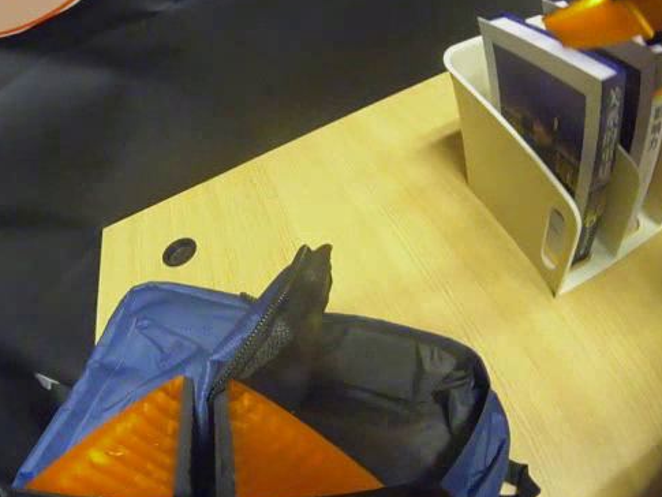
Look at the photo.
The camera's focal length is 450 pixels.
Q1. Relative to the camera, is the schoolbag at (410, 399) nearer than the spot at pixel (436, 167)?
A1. Yes

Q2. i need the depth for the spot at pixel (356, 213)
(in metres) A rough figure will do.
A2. 0.59m

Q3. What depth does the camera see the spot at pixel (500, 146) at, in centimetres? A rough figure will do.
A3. 42cm

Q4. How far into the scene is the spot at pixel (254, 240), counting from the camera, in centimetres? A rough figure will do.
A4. 60cm

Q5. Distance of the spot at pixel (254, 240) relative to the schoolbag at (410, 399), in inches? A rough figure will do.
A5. 14in

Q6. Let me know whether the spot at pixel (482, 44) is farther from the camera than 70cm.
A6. No

